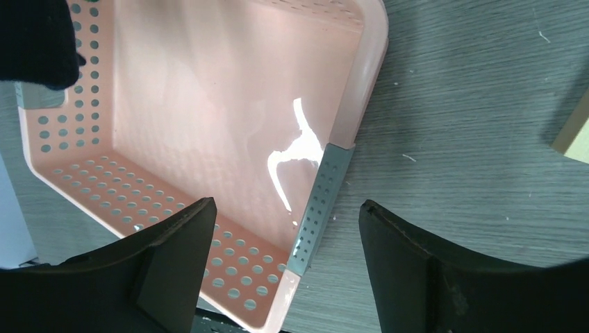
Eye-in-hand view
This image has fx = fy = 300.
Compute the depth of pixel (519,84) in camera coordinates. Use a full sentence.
From the lens, pixel (519,84) is about 16.7 cm away.
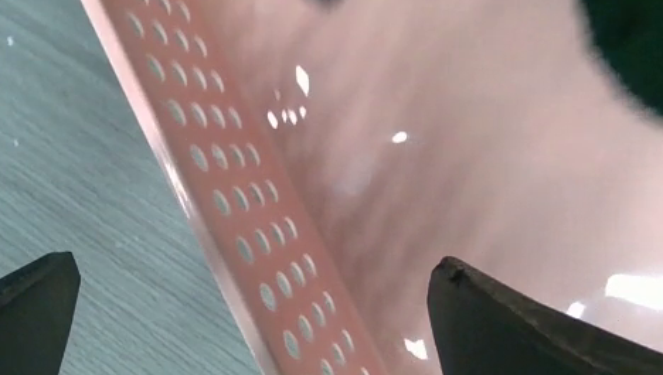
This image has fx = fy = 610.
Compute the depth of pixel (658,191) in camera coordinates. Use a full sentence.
From the lens, pixel (658,191) is about 22.0 cm away.
